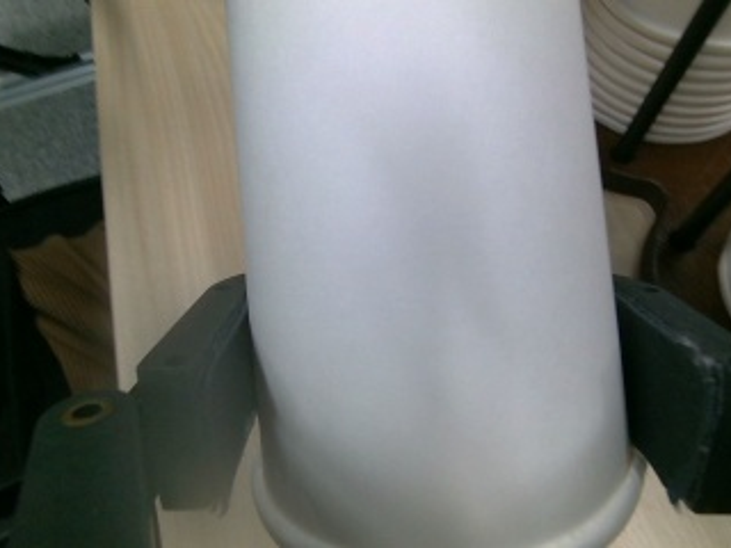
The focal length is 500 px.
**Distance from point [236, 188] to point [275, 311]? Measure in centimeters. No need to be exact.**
approx 15 centimeters

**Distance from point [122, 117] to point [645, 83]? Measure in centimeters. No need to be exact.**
approx 21 centimeters

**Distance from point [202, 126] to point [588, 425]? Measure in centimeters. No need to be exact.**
approx 20 centimeters

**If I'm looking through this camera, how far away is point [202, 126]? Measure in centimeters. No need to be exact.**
I'd say 22 centimeters.

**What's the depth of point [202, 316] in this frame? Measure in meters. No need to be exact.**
I'd say 0.07 meters.

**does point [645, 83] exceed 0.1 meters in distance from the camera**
yep

